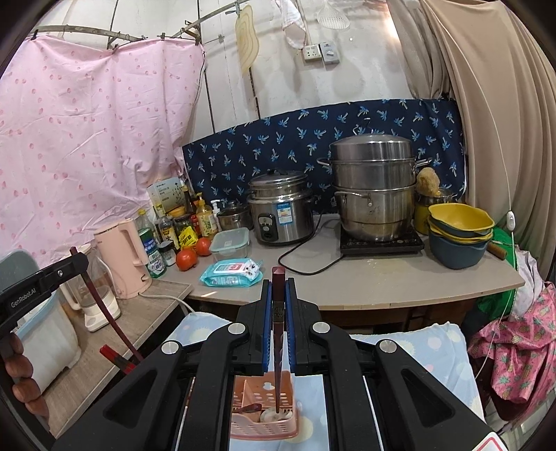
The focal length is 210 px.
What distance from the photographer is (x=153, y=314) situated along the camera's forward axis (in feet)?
1.591

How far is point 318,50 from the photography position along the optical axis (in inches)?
29.88

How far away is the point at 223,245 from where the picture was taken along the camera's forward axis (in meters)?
0.760

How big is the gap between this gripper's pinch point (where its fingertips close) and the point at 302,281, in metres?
0.478

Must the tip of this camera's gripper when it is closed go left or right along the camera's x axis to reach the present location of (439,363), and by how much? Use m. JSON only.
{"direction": "right", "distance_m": 0.309}

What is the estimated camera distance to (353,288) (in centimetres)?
52.4

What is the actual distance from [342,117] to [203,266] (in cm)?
84.3

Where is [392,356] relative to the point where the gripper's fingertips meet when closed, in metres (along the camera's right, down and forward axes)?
(0.037, 0.005, -0.073)

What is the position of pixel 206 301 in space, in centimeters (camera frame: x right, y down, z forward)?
(-22.0, 20.9, 60.5)

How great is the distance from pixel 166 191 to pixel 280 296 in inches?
43.66

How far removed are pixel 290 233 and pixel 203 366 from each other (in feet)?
2.434

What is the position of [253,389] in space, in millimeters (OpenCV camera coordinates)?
(-36, 215, 237)

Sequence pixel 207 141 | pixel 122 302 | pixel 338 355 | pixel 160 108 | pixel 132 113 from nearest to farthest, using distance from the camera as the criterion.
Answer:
1. pixel 338 355
2. pixel 122 302
3. pixel 132 113
4. pixel 160 108
5. pixel 207 141

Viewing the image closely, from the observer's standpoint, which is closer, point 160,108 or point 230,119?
point 160,108

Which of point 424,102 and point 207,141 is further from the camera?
point 207,141

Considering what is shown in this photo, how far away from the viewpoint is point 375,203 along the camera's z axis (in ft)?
1.863

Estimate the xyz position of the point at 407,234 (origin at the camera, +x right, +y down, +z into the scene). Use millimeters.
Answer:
(426, 5, 631)

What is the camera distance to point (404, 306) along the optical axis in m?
0.434

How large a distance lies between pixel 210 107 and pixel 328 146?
0.721m

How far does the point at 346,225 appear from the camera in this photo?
2.265 feet

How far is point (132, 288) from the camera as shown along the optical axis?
1.860 ft

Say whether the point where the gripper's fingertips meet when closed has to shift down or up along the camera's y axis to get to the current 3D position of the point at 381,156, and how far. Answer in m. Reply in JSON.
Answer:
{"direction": "up", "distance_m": 0.244}

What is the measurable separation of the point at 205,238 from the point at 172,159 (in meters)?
0.532

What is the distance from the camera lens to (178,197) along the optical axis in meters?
1.080

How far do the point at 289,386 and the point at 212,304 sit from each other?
443mm

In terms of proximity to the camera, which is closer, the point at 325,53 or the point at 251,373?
the point at 251,373

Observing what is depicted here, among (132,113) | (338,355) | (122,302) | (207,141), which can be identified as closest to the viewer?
(338,355)
